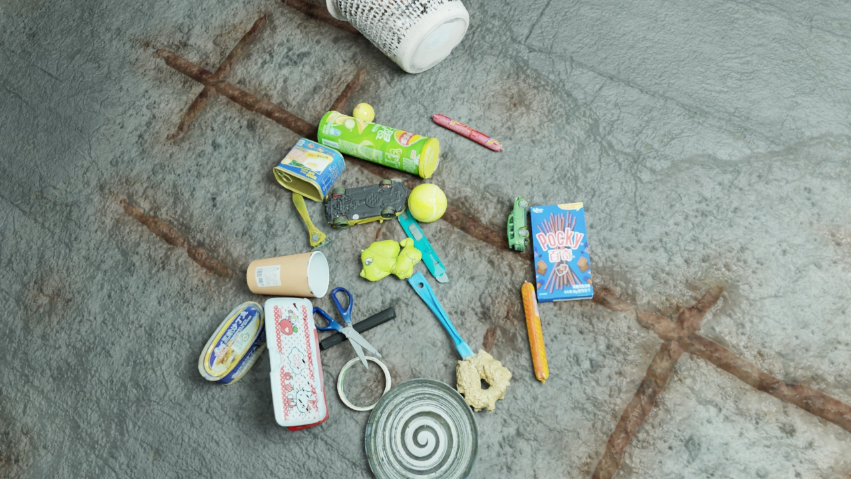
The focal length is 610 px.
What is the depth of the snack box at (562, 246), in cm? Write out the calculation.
Edge pixels: (557, 204), (565, 300)
Real size parallel to the image plane ≈ 15.4 cm
Size in pixels = √((565 − 557)² + (300 − 204)²) = 96 px
Depth = focal length × real size ÷ size in pixels = 610 × 15.4 ÷ 96 = 97.9 cm
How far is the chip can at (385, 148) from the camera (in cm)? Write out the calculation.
Edge pixels: (317, 127), (438, 161)
Real size parallel to the image plane ≈ 22.2 cm
Size in pixels = √((438 − 317)² + (161 − 127)²) = 126 px
Depth = focal length × real size ÷ size in pixels = 610 × 22.2 ÷ 126 = 107.5 cm
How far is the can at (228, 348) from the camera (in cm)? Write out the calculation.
Edge pixels: (262, 306), (205, 379)
Real size parallel to the image plane ≈ 15.5 cm
Size in pixels = √((262 − 205)² + (379 − 306)²) = 93 px
Depth = focal length × real size ÷ size in pixels = 610 × 15.5 ÷ 93 = 101.7 cm
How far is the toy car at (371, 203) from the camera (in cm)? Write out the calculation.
Edge pixels: (324, 210), (407, 196)
Real size parallel to the image plane ≈ 14.7 cm
Size in pixels = √((407 − 324)² + (210 − 196)²) = 84 px
Depth = focal length × real size ÷ size in pixels = 610 × 14.7 ÷ 84 = 106.8 cm
